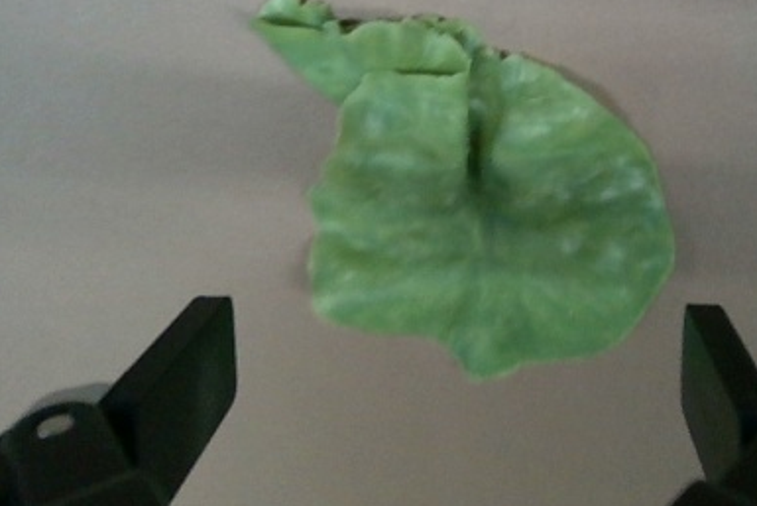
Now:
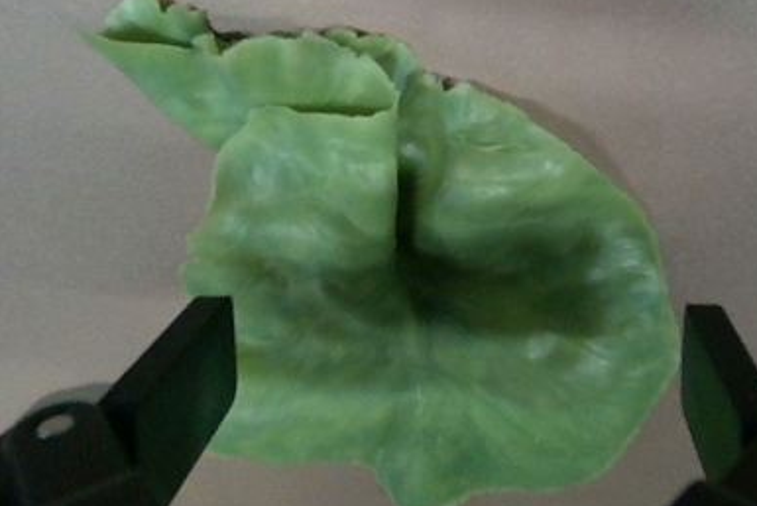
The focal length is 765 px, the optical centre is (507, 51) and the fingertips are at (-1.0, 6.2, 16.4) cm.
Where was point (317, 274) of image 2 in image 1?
[411, 191]
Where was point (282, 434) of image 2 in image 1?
[385, 309]
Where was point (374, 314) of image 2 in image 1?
[452, 220]
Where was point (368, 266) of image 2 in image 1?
[448, 185]
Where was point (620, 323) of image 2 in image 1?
[630, 229]
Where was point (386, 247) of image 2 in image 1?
[461, 171]
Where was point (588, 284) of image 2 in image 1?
[607, 200]
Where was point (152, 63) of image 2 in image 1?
[294, 42]
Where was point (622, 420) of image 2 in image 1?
[632, 301]
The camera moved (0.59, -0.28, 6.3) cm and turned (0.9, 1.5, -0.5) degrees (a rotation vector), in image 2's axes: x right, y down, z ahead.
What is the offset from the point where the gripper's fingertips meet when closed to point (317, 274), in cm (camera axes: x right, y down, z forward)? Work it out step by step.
In image 1: (411, 191)
Lens distortion: small
With the camera's turn undone = (411, 191) rotated by (-0.9, -1.5, 0.5) degrees = (389, 203)
Parallax in x = 389 - 317 = 72 px
Pixels from centre = 389 - 507 = -118 px
Depth = (focal length × move right - pixels from centre × move ahead) / parallax = (765 × 0.59 - (-118) × 6.3) / 72 = (451.35 - (-743.4)) / 72 = 1194.75 / 72 = 16.6 cm
Right of the camera = (x - centre x) × depth / focal length = (317 - 507) × 16.6 / 765 = -4.1 cm
Down from the camera = (y - centre y) × depth / focal length = (274 - 51) × 16.6 / 765 = 4.8 cm
Offset = (right, down, depth) - fingertips = (-4.1, 4.8, 16.6) - (-1.0, 6.2, 16.4) = (-3.1, -1.4, 0.2) cm
Between the fingers? maybe
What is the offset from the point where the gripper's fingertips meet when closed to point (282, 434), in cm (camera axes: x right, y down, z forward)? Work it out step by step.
In image 1: (385, 309)
Lens distortion: small
With the camera's turn undone = (385, 309) rotated by (-0.9, -1.5, 0.5) degrees = (361, 323)
Parallax in y = 323 - 434 = -111 px
Pixels from centre = 323 - 51 = 272 px
Depth = (focal length × move down - pixels from centre × move ahead) / parallax = (765 × (-0.28) - 272 × 6.3) / (-111) = (-214.2 - 1713.6) / (-111) = -1927.8 / (-111) = 17.4 cm
Right of the camera = (x - centre x) × depth / focal length = (282 - 507) × 17.4 / 765 = -5.1 cm
Down from the camera = (y - centre y) × depth / focal length = (434 - 51) × 17.4 / 765 = 8.7 cm
Offset = (right, down, depth) - fingertips = (-5.1, 8.7, 17.4) - (-1.0, 6.2, 16.4) = (-4.1, 2.5, 1.0) cm
Between the fingers? no
